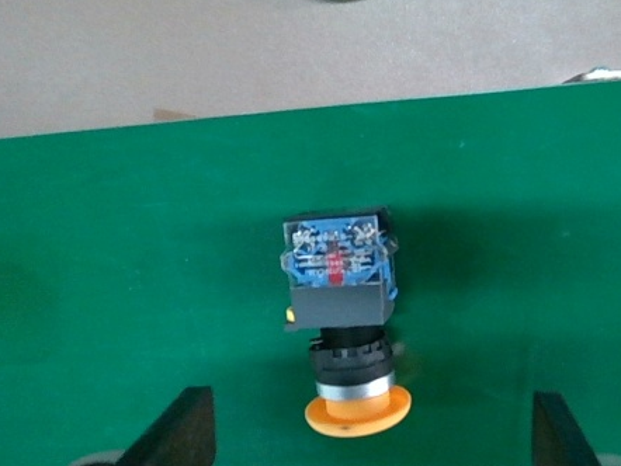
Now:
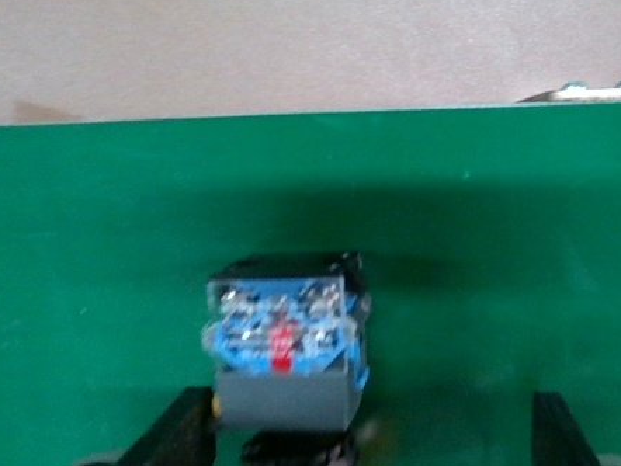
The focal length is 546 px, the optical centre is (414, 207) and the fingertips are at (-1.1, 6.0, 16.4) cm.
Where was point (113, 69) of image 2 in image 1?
[229, 79]
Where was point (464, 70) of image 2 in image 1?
[509, 65]
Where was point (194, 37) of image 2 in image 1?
[293, 50]
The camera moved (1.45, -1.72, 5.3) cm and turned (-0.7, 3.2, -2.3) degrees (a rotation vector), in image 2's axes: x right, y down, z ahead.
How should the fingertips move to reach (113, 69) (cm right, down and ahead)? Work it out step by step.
Same point in image 1: (229, 79)
Lens distortion: small
Without the rotation = (229, 79) rotated by (0.7, -3.2, 2.3) degrees = (199, 61)
Disparity in x = 199 - 113 = 86 px
Pixels from centre = 199 - 414 = -215 px
Depth = (focal length × move right - pixels from centre × move ahead) / disparity = (546 × 1.45 - (-215) × 5.3) / 86 = (791.7 - (-1139.5)) / 86 = 1931.2 / 86 = 22.5 cm
Right of the camera ≈ -12.6 cm
Down from the camera ≈ -5.7 cm
Offset = (right, down, depth) - fingertips = (-12.6, -5.7, 22.5) - (-1.1, 6.0, 16.4) = (-11.5, -11.7, 6.1) cm
Would closing now pinch that exact spot? no
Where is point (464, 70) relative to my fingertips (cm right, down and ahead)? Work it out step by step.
Same point in image 1: (509, 65)
Lens distortion: small
Without the rotation = (509, 65) rotated by (0.7, -3.2, 2.3) degrees = (484, 62)
Disparity in x = 484 - 464 = 20 px
Pixels from centre = 484 - 414 = 70 px
Depth = (focal length × move right - pixels from centre × move ahead) / disparity = (546 × 1.45 - 70 × 5.3) / 20 = (791.7 - 371) / 20 = 420.7 / 20 = 21.0 cm
Right of the camera = (x - centre x) × depth / focal length = (464 - 414) × 21.0 / 546 = 1.9 cm
Down from the camera = (y - centre y) × depth / focal length = (70 - 207) × 21.0 / 546 = -5.3 cm
Offset = (right, down, depth) - fingertips = (1.9, -5.3, 21.0) - (-1.1, 6.0, 16.4) = (3.0, -11.3, 4.6) cm
Would closing now pinch that exact spot? no
